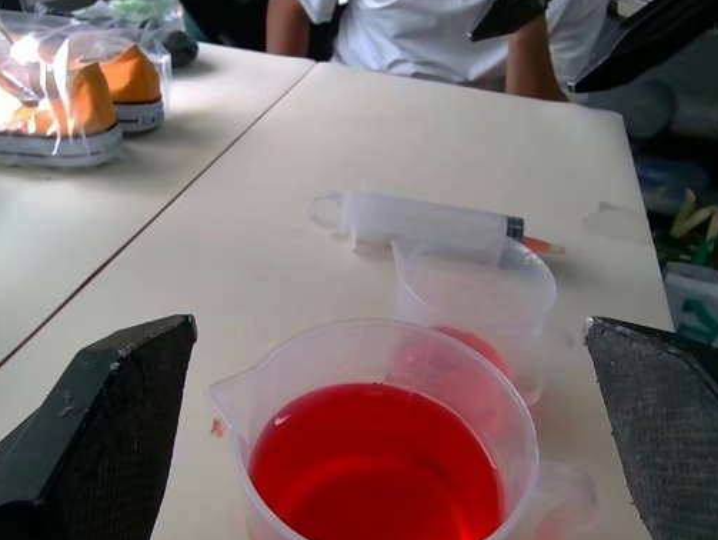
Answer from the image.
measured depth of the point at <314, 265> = 38.7 centimetres.
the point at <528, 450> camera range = 16.9 centimetres.
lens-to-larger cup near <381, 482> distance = 22.4 centimetres.
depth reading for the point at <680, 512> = 7.4 centimetres.
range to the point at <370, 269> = 38.8 centimetres.
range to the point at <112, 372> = 6.9 centimetres.
